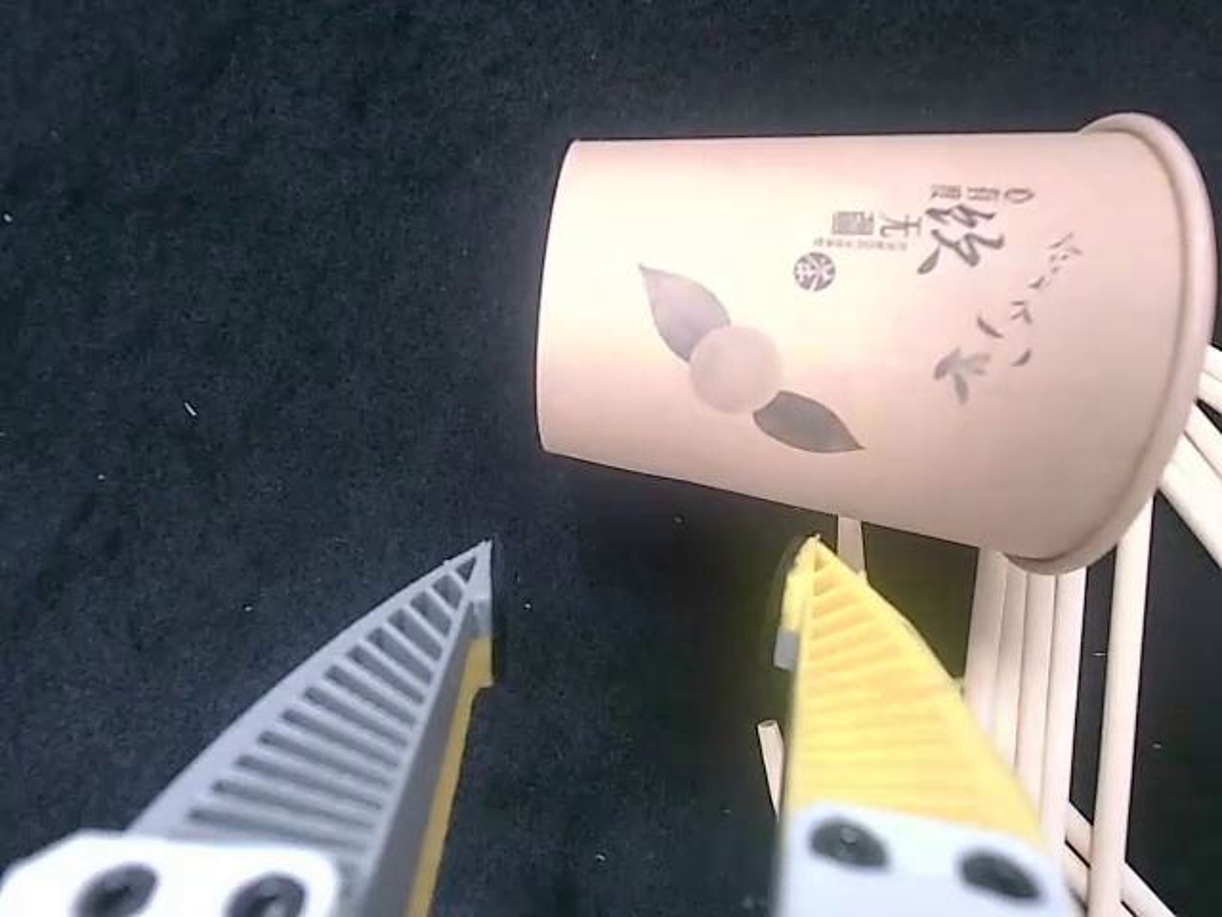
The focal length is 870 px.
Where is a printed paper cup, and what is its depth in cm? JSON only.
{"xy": [860, 362], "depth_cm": 11.6}
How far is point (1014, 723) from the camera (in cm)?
17.3
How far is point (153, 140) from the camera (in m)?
0.181
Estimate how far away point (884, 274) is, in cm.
11.5
